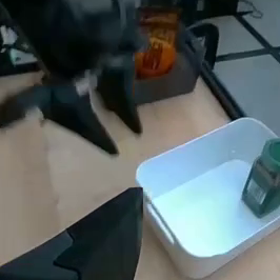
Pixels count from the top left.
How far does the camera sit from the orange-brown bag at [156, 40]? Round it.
57 cm
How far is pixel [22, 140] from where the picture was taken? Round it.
55 cm
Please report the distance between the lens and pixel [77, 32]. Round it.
31 cm
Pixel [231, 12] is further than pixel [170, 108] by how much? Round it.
196 cm
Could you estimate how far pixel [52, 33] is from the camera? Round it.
32 cm
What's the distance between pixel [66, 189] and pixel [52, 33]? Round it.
24 cm
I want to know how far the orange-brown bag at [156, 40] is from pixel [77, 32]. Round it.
28 cm
